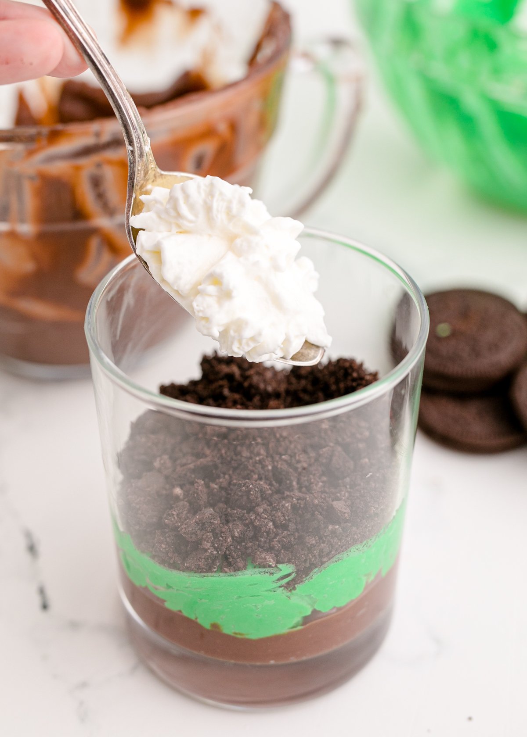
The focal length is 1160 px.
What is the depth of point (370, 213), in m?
0.50
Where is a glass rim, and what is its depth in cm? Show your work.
Location: (267, 413)
Edge pixels: (105, 372), (427, 337)
Span in the image = sqrt((427 - 105)^2 + (372 - 337)^2) = 324 px
Physical span ≈ 7.1 cm
Distance = focal length * physical span / span in the image = 1160 * 7.1 / 324 = 25.4 cm
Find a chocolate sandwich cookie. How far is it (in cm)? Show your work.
Location: (471, 421)
Edge pixels: (419, 411), (526, 432)
Span in the image = sqrt((526 - 419)^2 + (432 - 411)^2) = 109 px
Physical span ≈ 3.5 cm
Distance = focal length * physical span / span in the image = 1160 * 3.5 / 109 = 37.2 cm
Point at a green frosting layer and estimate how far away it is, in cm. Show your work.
Location: (263, 587)
Edge pixels: (137, 585), (392, 565)
Span in the image = sqrt((392 - 137)^2 + (585 - 565)^2) = 256 px
Physical span ≈ 6.0 cm
Distance = focal length * physical span / span in the image = 1160 * 6.0 / 256 = 27.2 cm
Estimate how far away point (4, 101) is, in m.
0.41
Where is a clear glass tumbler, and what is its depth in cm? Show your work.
Location: (296, 447)
Edge pixels: (240, 705), (307, 230)
Span in the image = sqrt((307 - 240)^2 + (705 - 230)^2) = 480 px
Physical span ≈ 11.3 cm
Distance = focal length * physical span / span in the image = 1160 * 11.3 / 480 = 27.3 cm
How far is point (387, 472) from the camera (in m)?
0.27
